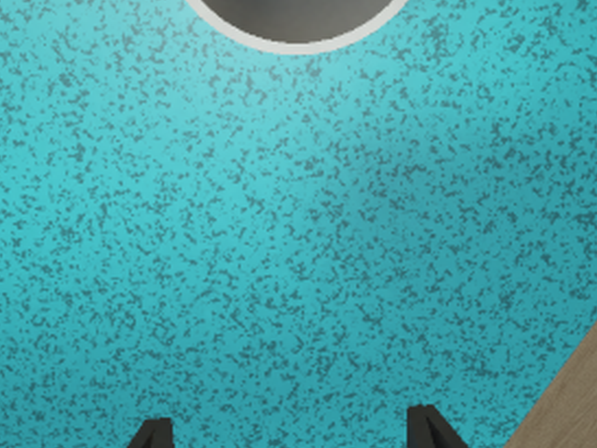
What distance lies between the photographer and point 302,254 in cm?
40.8

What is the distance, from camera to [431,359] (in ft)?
1.42

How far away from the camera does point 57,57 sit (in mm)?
370

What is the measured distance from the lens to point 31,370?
0.42 m

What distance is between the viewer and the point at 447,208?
40.3cm

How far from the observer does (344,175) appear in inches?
15.56
